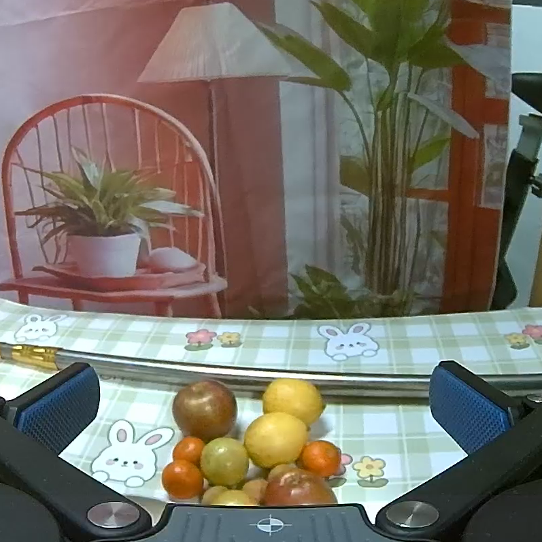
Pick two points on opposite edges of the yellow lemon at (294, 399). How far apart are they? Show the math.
Physical size ≈ 6.1 cm
Opposite edges: (265, 391), (323, 408)
Size in the image = sqrt((323 - 265)^2 + (408 - 391)^2) = 60 px
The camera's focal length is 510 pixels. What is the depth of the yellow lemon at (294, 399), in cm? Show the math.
Distance = focal length * physical size / size in the image = 510 * 6.1 / 60 = 51.9 cm
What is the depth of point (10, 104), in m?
0.789
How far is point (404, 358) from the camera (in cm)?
61.7
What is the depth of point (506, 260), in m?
1.174
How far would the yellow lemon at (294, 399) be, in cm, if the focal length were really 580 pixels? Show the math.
Distance = focal length * physical size / size in the image = 580 * 6.1 / 60 = 59.0 cm
